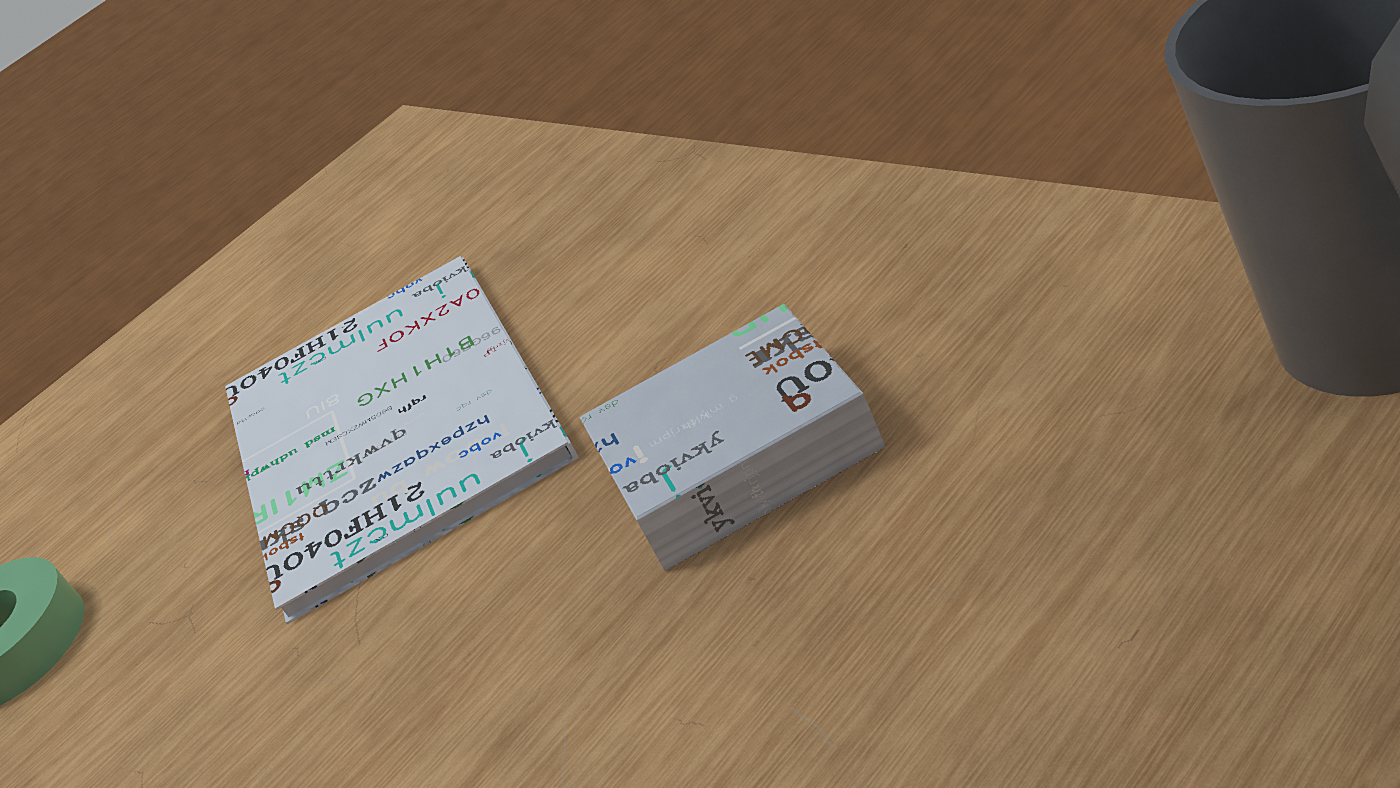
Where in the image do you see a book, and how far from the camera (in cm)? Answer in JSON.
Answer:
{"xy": [388, 436], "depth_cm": 66.0}

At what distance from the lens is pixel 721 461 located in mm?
535

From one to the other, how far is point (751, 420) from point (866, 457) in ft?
0.137

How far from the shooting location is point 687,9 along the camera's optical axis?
310.9 cm

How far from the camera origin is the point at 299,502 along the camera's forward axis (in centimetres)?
64.7

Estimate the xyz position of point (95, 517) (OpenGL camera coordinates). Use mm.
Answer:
(-272, -56, -719)

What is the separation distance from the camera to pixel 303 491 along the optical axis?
2.141 feet

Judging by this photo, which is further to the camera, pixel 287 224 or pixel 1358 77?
pixel 287 224

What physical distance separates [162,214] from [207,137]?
324 mm

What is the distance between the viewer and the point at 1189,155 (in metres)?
2.106

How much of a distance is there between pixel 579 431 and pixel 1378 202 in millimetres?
310

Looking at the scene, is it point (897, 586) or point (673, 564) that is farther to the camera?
point (673, 564)

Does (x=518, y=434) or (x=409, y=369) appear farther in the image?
(x=409, y=369)

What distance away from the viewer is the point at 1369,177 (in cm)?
42.5

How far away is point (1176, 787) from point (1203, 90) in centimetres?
18.5

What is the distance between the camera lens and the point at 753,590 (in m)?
0.521

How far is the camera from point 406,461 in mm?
641

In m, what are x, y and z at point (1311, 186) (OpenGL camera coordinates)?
(0.165, 0.056, -0.432)
